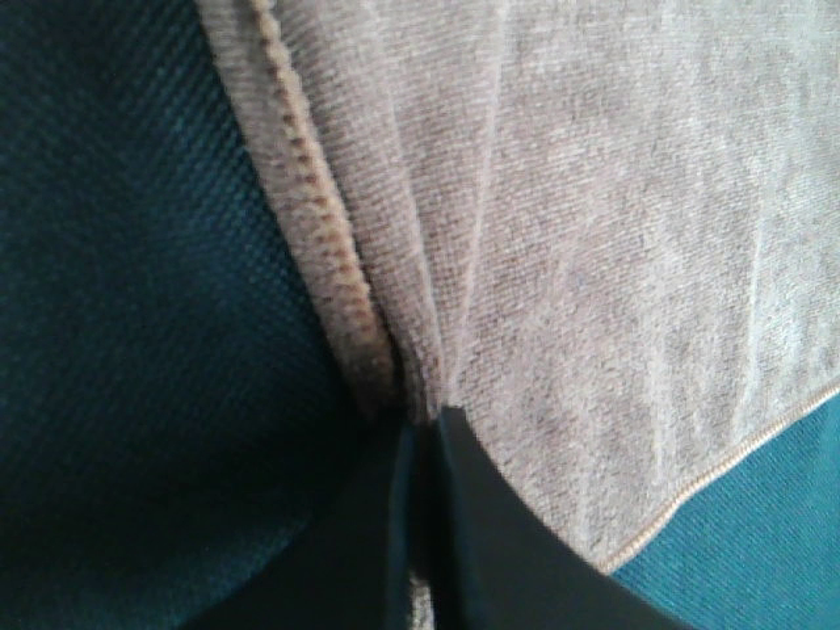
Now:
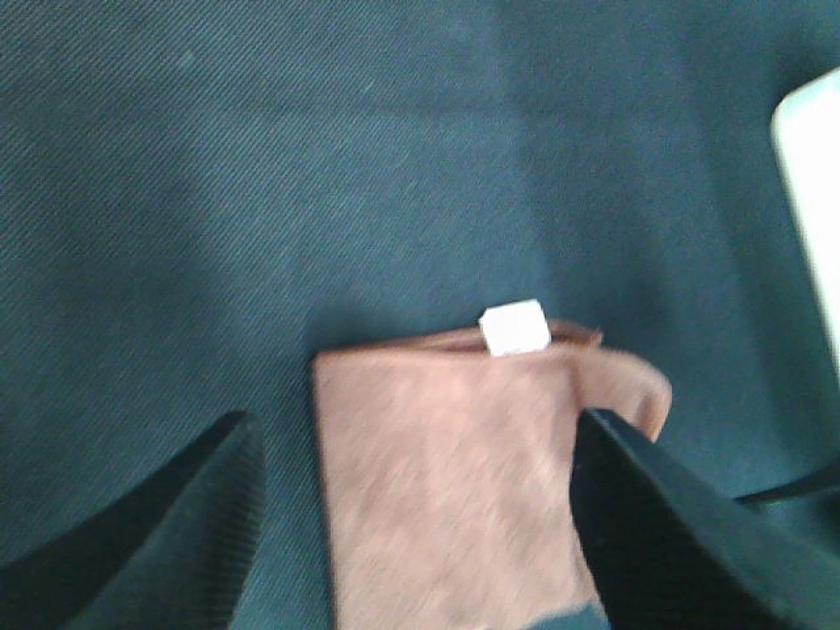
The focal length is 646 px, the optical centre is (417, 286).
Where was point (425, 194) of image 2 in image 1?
out of view
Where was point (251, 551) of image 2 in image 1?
on the gripper
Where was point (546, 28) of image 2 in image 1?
out of view
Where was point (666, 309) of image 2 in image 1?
out of view
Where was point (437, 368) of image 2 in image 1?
out of view
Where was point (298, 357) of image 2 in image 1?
out of view
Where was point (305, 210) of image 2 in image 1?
out of view
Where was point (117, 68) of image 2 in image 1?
out of view
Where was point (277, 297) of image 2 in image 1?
out of view
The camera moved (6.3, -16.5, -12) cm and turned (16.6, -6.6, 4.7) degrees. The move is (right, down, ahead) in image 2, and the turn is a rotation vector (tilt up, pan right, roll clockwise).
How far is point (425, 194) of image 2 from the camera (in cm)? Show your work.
In image 1: out of view, so can't triangulate
Estimated depth ≈ 31.4 cm
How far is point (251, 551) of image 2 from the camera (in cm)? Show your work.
In image 1: it moves with the camera, so can't triangulate
Estimated depth ≈ 11.3 cm
